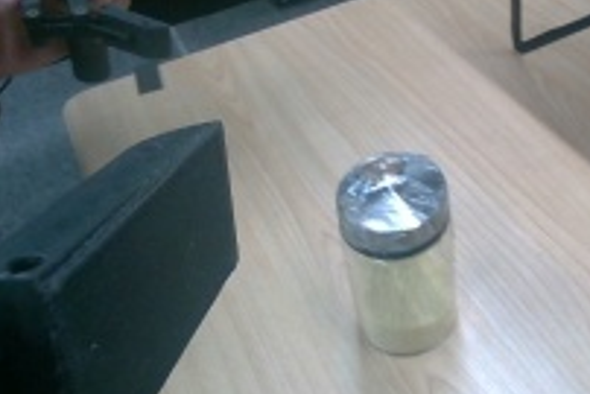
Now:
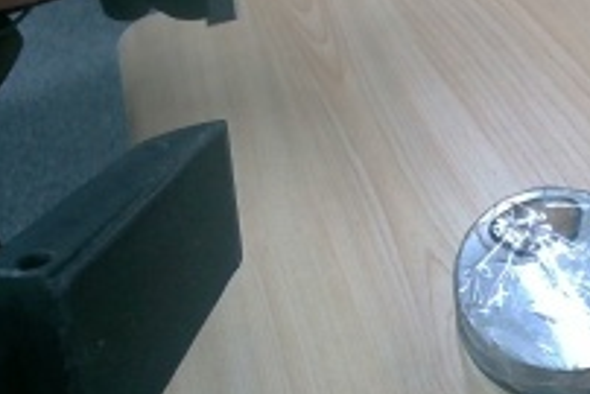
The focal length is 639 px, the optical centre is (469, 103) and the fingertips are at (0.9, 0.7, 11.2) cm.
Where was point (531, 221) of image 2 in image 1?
[378, 169]
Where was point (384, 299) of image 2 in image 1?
[294, 262]
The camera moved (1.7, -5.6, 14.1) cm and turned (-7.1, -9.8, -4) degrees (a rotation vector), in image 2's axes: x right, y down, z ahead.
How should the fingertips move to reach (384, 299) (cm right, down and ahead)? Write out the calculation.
Match in image 1: (294, 262)
Lens distortion: small
Without the rotation = (294, 262) rotated by (7.1, 9.8, 4) degrees = (402, 168)
Shift in y = 168 − 299 = -131 px
Pixels from centre = 168 − 103 = 65 px
Depth = (focal length × move down − pixels from centre × move ahead) ÷ shift = (639 × (-5.6) − 65 × 14.1) ÷ (-131) = (-3578.4 − 916.5) ÷ (-131) = -4494.9 ÷ (-131) = 34.3 cm
Right of the camera = (x − centre x) × depth ÷ focal length = (384 − 469) × 34.3 ÷ 639 = -4.6 cm
Down from the camera = (y − centre y) × depth ÷ focal length = (299 − 103) × 34.3 ÷ 639 = 10.5 cm
Offset = (right, down, depth) − fingertips = (-4.6, 10.5, 34.3) − (0.9, 0.7, 11.2) = (-5.5, 9.8, 23.1) cm
Would the fingertips close on that exact spot? no
